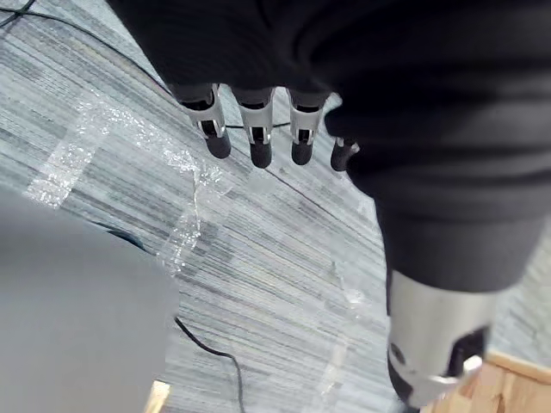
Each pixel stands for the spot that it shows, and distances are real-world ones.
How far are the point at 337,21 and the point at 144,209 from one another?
1.964 ft

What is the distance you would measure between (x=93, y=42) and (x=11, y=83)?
0.558ft

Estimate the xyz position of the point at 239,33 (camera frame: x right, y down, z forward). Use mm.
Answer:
(-11, -45, 63)

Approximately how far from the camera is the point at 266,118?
0.151 m

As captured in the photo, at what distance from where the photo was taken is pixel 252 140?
0.171 meters

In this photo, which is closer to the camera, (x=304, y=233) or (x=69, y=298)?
(x=69, y=298)

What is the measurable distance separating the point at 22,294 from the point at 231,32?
17.8cm

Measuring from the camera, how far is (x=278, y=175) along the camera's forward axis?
0.717 metres

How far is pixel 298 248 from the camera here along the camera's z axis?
742mm

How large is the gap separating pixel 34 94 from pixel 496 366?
4.239 feet

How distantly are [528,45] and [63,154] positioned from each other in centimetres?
65.8

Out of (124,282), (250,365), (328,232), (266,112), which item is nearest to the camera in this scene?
(266,112)

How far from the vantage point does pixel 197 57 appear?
0.074m

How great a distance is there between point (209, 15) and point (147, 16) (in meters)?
0.015

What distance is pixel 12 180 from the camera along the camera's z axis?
1.507 ft

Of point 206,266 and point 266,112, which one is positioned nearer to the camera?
point 266,112

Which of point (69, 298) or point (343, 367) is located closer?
point (69, 298)

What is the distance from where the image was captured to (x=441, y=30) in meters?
0.038

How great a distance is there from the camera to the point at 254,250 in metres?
0.677

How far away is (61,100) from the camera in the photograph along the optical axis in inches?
19.52

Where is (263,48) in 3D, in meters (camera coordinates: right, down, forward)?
(-0.005, -0.042, 0.066)

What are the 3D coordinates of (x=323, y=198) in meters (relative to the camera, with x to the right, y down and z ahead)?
(0.124, -0.051, 0.789)

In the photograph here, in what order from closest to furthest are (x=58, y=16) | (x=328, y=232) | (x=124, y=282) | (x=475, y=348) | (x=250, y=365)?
(x=475, y=348)
(x=124, y=282)
(x=58, y=16)
(x=250, y=365)
(x=328, y=232)
